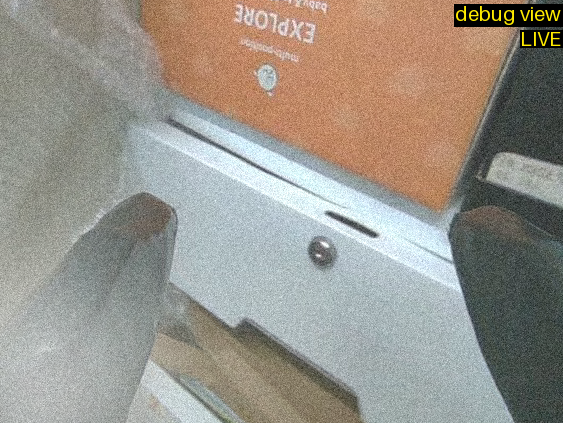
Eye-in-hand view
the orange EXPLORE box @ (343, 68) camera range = 247 millimeters.
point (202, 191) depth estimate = 330 millimeters.
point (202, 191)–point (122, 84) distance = 97 millimeters.
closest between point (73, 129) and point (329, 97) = Point (329, 97).
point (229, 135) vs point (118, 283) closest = Point (118, 283).
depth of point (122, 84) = 311 millimeters.
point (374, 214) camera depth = 271 millimeters.
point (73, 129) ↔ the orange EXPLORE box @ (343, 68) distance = 202 millimeters.
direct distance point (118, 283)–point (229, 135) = 279 millimeters.
